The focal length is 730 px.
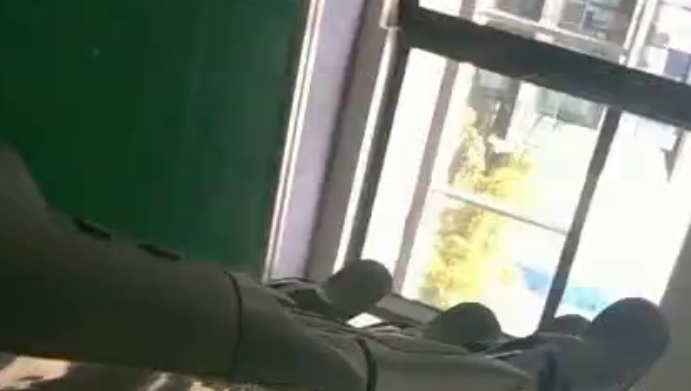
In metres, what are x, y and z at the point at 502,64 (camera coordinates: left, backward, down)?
(-0.499, -2.238, -0.417)

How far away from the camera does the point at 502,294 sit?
8.187 feet

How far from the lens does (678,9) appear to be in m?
2.002

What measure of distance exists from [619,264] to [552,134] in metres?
0.485

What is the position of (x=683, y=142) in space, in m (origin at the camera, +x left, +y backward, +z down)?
(-1.042, -2.101, -0.158)

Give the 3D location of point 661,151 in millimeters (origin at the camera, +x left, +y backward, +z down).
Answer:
(-985, -2137, -134)

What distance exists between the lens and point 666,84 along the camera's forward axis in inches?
81.12

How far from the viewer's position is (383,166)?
252.8cm

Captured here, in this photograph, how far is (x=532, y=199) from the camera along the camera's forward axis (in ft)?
7.734

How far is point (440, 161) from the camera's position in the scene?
2.444 metres

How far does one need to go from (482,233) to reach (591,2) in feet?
2.802

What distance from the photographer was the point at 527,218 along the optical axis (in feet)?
7.814

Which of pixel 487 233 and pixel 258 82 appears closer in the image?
pixel 258 82

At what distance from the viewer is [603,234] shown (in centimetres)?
229.0

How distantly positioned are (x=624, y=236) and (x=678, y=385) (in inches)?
19.50

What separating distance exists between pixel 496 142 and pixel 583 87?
13.66 inches

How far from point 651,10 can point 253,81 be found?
1.702 metres

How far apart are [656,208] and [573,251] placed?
31.3 centimetres

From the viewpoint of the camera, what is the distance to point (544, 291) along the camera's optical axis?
7.963ft
